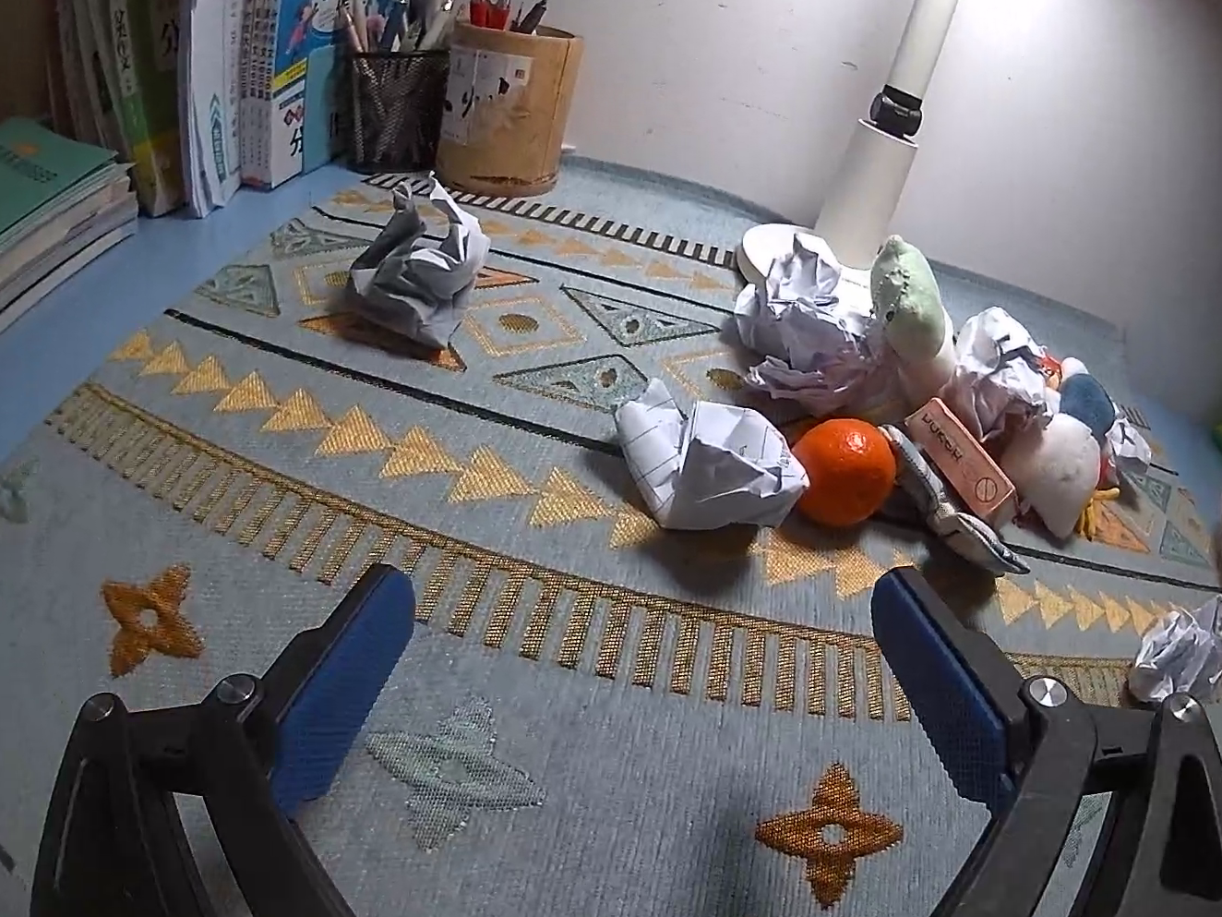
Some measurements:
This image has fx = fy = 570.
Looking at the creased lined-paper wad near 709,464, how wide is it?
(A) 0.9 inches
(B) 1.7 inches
(B)
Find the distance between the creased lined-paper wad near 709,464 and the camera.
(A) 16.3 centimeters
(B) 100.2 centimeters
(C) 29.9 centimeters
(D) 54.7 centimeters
(A)
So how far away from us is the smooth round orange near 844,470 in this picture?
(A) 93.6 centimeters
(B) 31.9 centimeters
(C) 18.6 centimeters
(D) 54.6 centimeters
(C)
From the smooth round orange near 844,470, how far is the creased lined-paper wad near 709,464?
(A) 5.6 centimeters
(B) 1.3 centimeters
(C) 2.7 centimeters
(A)
